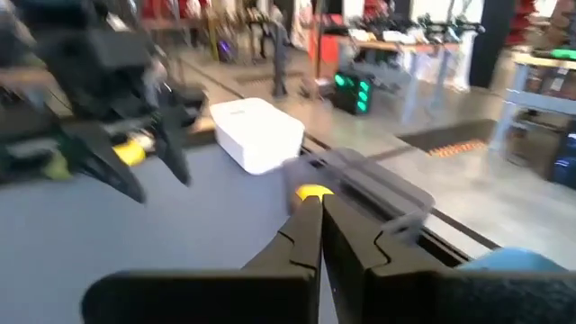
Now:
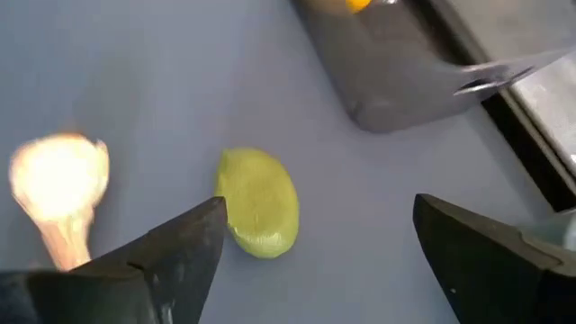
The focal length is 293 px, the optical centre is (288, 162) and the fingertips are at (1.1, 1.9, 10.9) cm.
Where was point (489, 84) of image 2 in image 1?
[408, 228]
